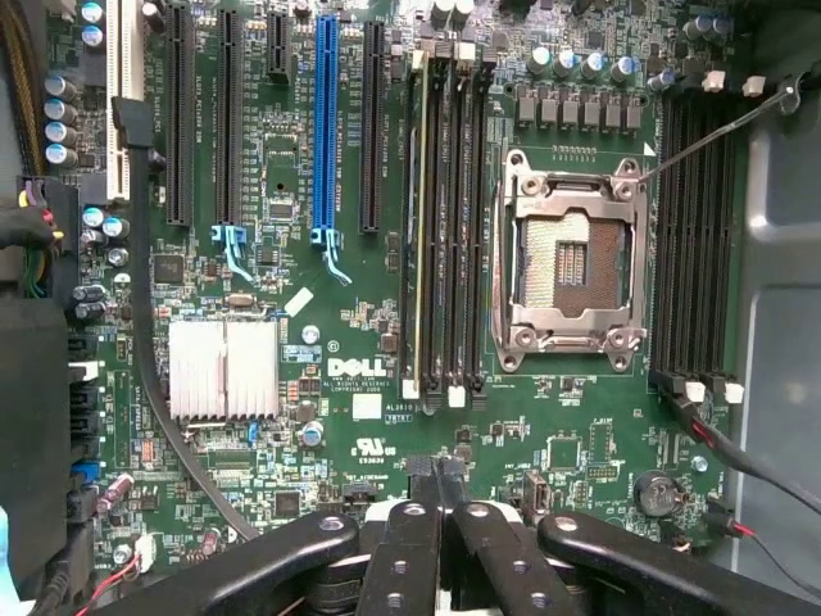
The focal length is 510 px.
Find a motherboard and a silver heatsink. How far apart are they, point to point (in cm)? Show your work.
Motherboard: at (406, 230), depth ≈ 23.0 cm
Silver heatsink: at (223, 377), depth ≈ 21.7 cm
Difference across the image ≈ 10.2 cm
Depth difference = 23.0 - 21.7 = 1.3 cm
Straight-line distance = √(difference across the image² + depth difference²) = √(10.2² + 1.3²) = 10.3 cm
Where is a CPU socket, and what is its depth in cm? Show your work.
Location: (568, 230)
Edge pixels: (569, 351), (570, 173)
Size in the image = √((570 - 569)² + (351 - 173)²) = 178 px
True size ≈ 8.3 cm
Distance = focal length × true size / size in the image = 510 × 8.3 / 178 = 23.8 cm
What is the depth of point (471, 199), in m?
0.230
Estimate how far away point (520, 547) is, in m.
0.093
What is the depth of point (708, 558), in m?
0.266
